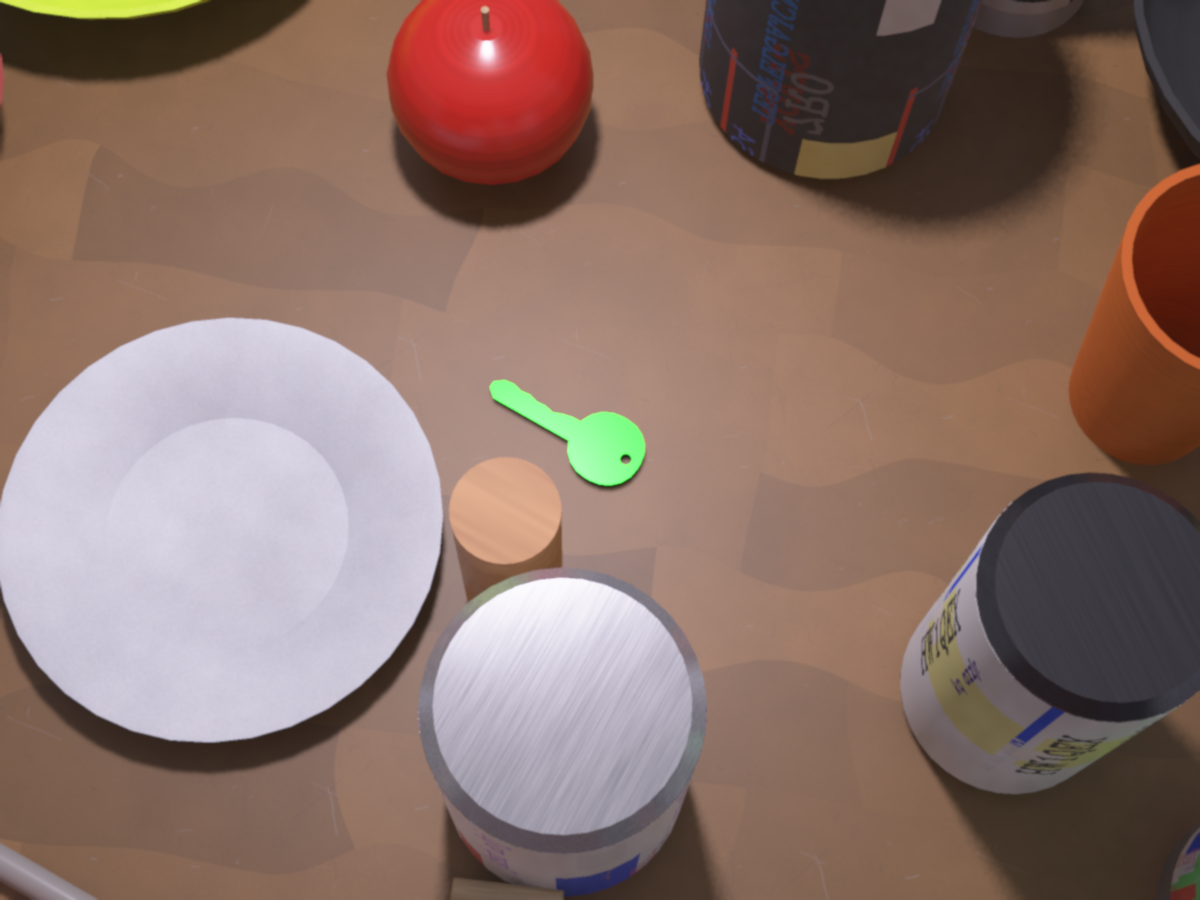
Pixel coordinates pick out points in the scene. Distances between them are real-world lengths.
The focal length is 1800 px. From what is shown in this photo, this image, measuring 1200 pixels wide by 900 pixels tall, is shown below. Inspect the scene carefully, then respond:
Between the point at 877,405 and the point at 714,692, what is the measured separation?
0.11 m

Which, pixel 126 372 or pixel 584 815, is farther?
pixel 126 372

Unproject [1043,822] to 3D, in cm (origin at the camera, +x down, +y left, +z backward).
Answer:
(11.5, -13.8, -55.8)

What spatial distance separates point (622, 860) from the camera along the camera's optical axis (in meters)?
0.49

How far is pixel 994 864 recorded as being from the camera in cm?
55.4

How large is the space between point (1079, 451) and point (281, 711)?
0.27 meters

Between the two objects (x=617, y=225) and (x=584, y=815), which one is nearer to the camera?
(x=584, y=815)

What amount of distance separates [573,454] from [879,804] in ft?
0.49

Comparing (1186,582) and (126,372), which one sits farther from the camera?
(126,372)

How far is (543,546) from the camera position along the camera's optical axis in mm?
494

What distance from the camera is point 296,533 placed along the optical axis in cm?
58.3

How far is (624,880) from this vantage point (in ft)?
1.81

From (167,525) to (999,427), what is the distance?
276 mm

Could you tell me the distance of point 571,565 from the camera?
58.4 cm

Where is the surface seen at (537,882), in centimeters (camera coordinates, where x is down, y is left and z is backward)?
(12.4, 1.8, -51.6)

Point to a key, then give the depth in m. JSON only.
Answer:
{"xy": [584, 438], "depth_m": 0.596}

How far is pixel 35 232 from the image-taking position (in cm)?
62.2

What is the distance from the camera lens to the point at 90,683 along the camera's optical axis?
555 mm

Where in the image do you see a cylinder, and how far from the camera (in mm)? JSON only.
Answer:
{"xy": [505, 523], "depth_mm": 496}
